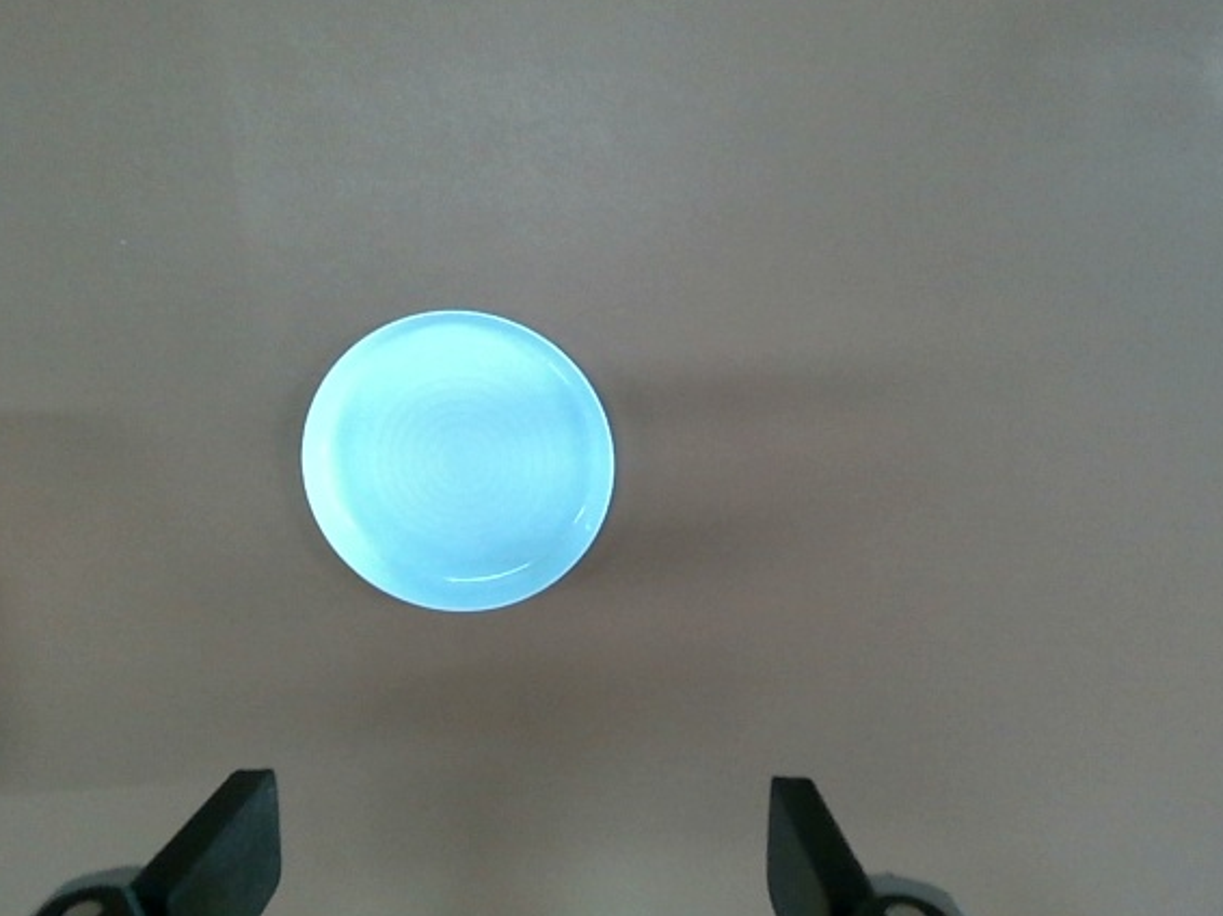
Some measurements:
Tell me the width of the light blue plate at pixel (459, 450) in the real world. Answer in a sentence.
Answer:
In reality, the light blue plate at pixel (459, 450) is 183 mm wide.
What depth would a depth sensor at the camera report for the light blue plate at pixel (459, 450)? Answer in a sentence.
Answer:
The estimated depth of the light blue plate at pixel (459, 450) from the camera is 506 mm.
